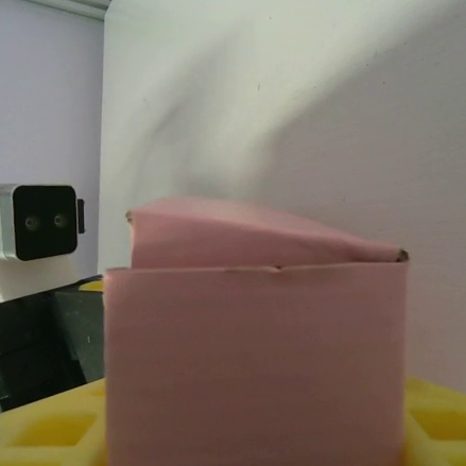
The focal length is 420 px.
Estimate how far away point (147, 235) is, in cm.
6.1
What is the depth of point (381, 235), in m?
0.150
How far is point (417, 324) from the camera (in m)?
0.136
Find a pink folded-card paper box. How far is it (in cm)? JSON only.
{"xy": [255, 320], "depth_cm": 5.7}
